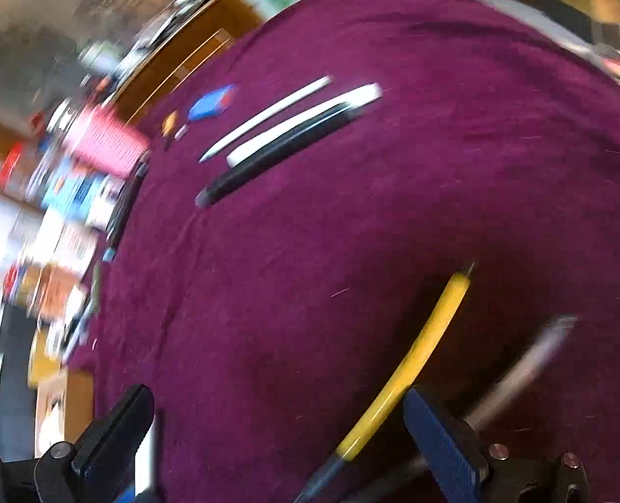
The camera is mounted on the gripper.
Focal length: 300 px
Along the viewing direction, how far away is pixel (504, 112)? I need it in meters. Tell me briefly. From the lens, pixel (504, 112) is about 0.137 meters away.
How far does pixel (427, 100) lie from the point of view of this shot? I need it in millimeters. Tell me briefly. Pixel (427, 100) has a depth from the camera of 170 millimeters.
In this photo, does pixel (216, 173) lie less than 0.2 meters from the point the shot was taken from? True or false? False
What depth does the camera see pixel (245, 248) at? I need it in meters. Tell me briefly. Pixel (245, 248) has a depth from the camera of 0.199 meters.
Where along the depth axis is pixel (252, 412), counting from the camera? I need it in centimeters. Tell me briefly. Relative to the camera, pixel (252, 412) sits at a depth of 14.2 centimeters.
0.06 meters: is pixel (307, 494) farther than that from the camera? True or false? True
